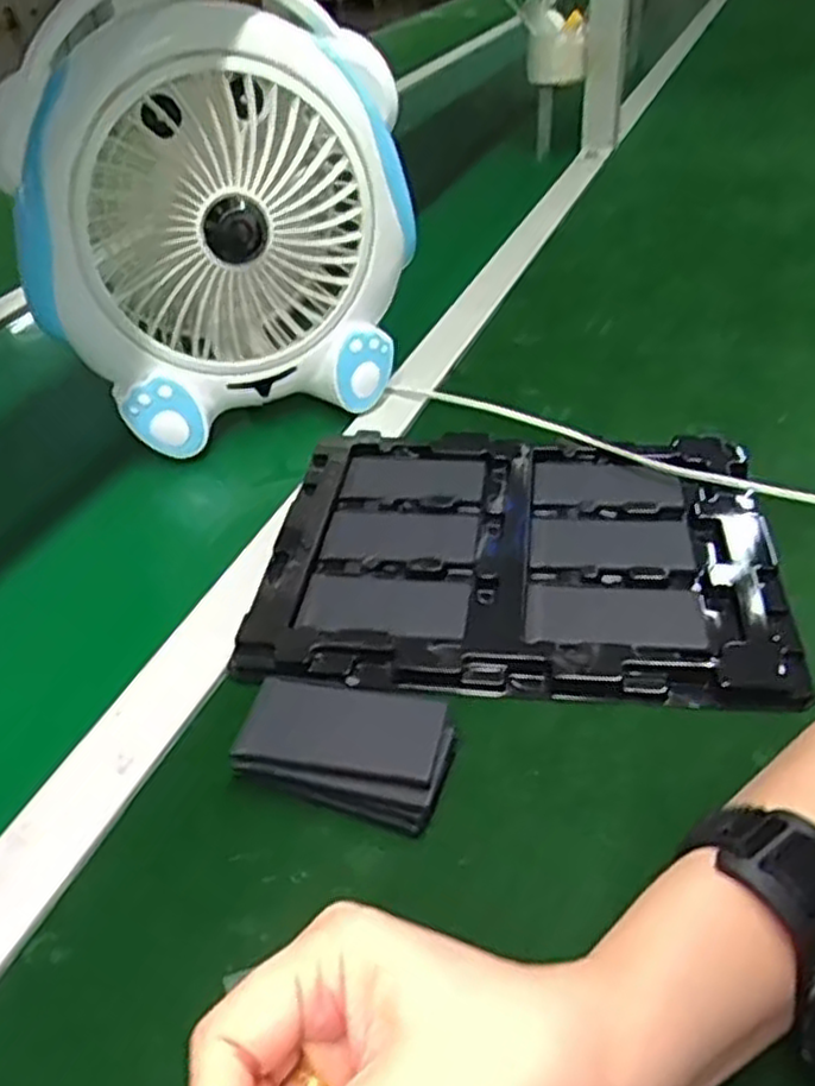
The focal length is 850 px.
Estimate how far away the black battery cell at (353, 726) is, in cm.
37.4
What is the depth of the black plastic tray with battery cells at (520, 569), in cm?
48.4
